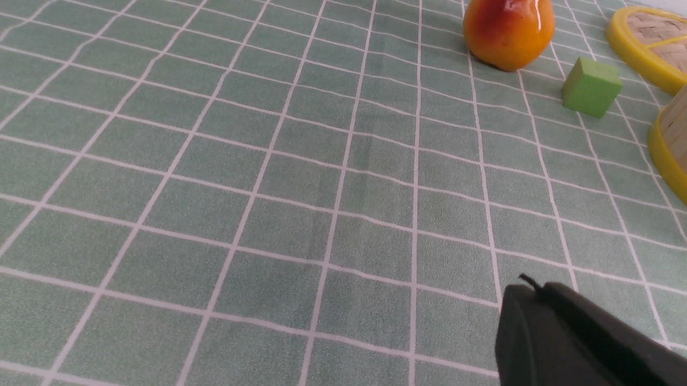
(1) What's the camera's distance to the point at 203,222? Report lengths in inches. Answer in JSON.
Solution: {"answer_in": 10.2}
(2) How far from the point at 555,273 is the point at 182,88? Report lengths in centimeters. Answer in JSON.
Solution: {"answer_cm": 27.0}
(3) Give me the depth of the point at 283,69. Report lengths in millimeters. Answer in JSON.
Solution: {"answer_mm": 379}
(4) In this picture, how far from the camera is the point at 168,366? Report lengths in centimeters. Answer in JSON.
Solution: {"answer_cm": 20.5}
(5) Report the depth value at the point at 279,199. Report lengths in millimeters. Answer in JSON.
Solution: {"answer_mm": 283}
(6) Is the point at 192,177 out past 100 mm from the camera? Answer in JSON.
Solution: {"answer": true}
